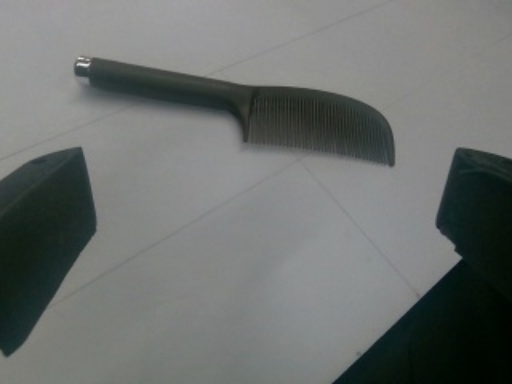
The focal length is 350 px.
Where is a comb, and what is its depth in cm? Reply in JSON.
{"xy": [296, 117], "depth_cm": 23.6}
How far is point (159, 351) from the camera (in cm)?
16.2
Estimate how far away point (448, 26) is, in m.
0.321
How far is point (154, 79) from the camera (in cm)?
22.4
